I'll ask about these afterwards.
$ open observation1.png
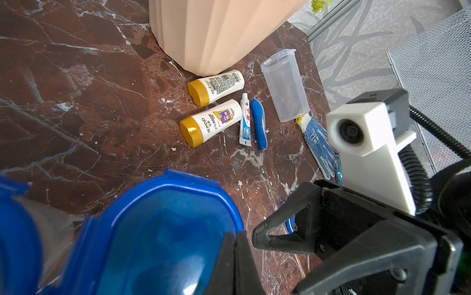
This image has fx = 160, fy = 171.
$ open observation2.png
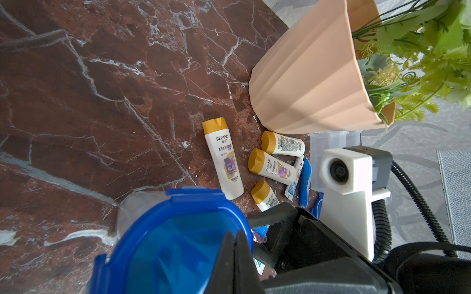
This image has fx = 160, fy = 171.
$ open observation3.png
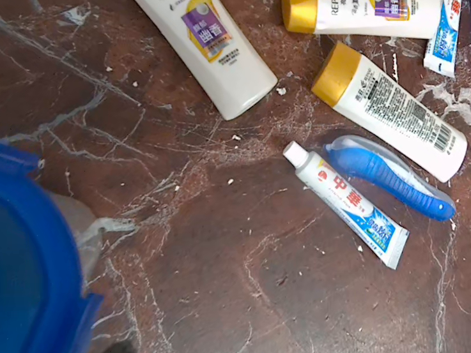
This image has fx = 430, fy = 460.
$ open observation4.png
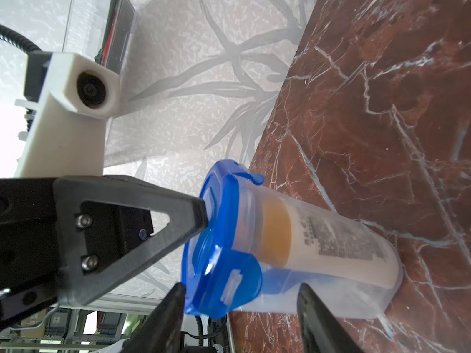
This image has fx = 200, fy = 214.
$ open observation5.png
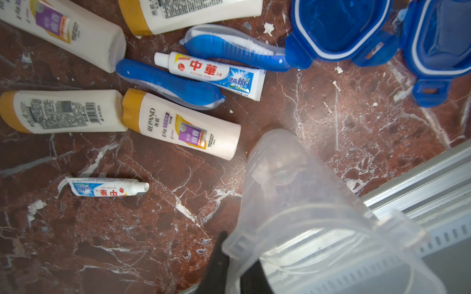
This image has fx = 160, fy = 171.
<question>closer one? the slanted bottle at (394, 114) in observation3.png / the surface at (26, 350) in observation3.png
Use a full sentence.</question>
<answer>Comparing how far the slanted bottle at (394, 114) in observation3.png and the surface at (26, 350) in observation3.png are from the camera, the nearer is the surface at (26, 350) in observation3.png.</answer>
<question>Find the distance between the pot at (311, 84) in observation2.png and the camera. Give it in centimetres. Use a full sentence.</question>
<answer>From where the picture was taken, the pot at (311, 84) in observation2.png is about 21.3 centimeters away.</answer>
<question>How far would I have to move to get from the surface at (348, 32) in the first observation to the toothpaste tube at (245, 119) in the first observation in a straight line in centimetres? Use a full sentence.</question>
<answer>As the crow flies, the surface at (348, 32) in the first observation to the toothpaste tube at (245, 119) in the first observation is 65.8 centimeters.</answer>
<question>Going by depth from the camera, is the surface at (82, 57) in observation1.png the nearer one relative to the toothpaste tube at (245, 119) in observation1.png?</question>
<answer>yep</answer>
